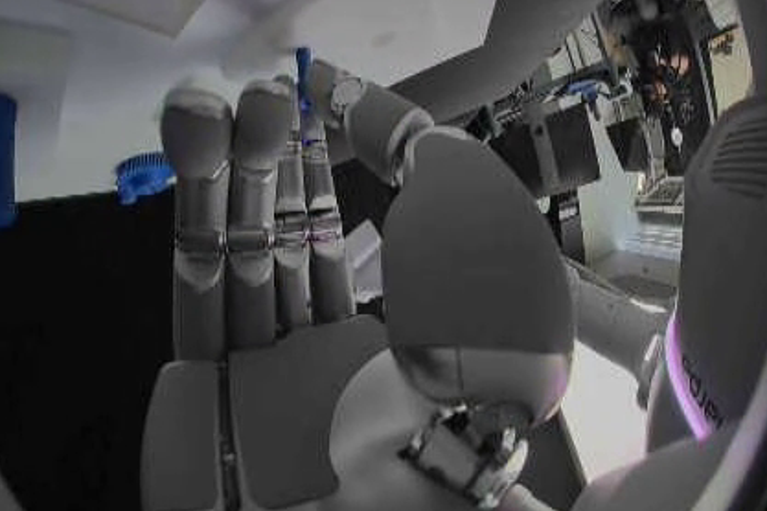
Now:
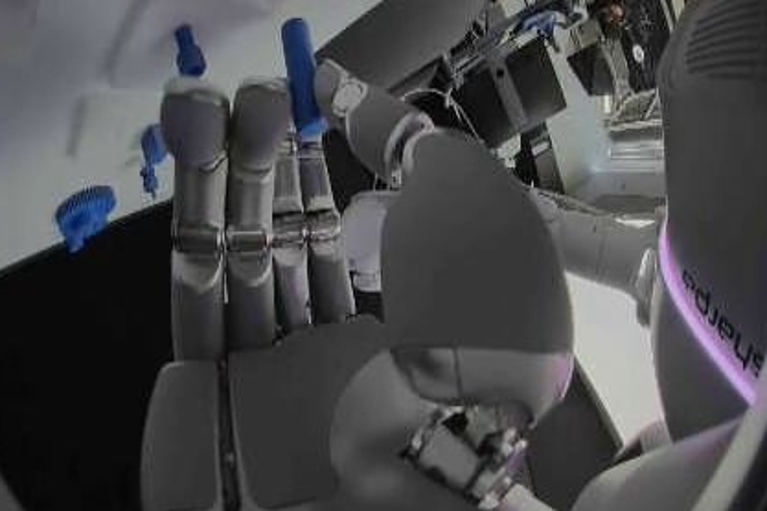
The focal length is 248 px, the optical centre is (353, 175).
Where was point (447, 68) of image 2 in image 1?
[489, 117]
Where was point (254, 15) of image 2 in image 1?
[358, 53]
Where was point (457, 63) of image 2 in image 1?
[498, 113]
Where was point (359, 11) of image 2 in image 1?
[435, 63]
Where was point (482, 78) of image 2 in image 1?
[521, 132]
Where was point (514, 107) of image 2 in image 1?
[548, 168]
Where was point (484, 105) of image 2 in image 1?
[519, 160]
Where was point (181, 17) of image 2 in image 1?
[304, 41]
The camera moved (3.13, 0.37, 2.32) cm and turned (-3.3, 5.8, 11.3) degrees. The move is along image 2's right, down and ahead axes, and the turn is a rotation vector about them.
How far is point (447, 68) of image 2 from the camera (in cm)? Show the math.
Same point in image 1: (489, 117)
Lens distortion: too large to triangulate
Depth by eye ≈ 102.7 cm
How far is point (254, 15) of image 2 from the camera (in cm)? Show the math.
Same point in image 1: (358, 53)
Lens distortion: too large to triangulate
Depth by eye ≈ 12.4 cm
